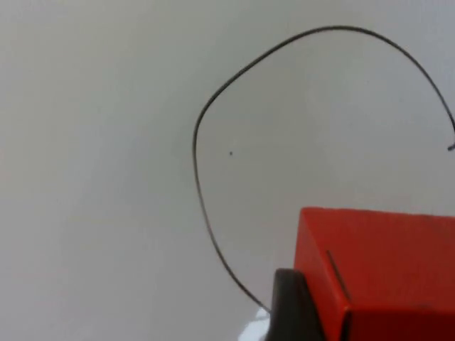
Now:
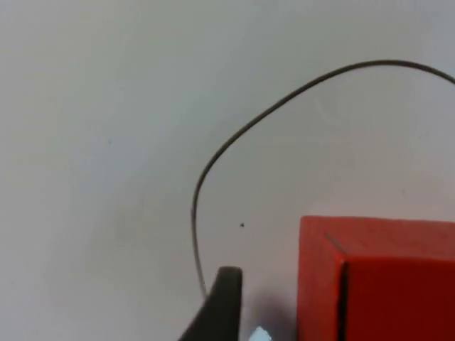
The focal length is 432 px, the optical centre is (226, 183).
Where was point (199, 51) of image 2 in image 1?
[199, 18]
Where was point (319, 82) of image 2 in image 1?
[290, 43]
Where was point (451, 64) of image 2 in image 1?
[389, 29]
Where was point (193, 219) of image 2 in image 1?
[194, 148]
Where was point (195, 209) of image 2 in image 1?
[196, 140]
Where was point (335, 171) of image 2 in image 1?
[302, 111]
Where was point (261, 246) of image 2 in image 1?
[246, 168]
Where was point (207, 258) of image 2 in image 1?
[205, 177]
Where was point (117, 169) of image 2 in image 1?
[136, 109]
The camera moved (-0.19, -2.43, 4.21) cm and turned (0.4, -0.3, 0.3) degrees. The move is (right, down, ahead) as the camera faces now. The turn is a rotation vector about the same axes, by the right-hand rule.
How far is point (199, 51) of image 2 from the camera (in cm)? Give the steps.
In image 1: (199, 18)
Lens distortion: small
With the camera's turn undone = (199, 18) rotated by (-0.4, 0.3, -0.3) degrees = (200, 22)
Disparity in y = 22 - 51 = -29 px
Pixels from centre = 22 - 183 = -161 px
Depth = (focal length · move down - pixels from centre · move ahead) / disparity = (432 · (-2.43) - (-161) · 4.21) / (-29) = (-1049.76 - (-677.81)) / (-29) = -371.95 / (-29) = 12.8 cm
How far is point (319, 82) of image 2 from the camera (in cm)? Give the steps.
In image 1: (290, 43)
Lens distortion: small
With the camera's turn undone = (290, 43) rotated by (-0.4, 0.3, -0.3) degrees = (291, 46)
Disparity in y = 46 - 82 = -36 px
Pixels from centre = 46 - 183 = -137 px
Depth = (focal length · move down - pixels from centre · move ahead) / disparity = (432 · (-2.43) - (-137) · 4.21) / (-36) = (-1049.76 - (-576.77)) / (-36) = -472.99 / (-36) = 13.1 cm
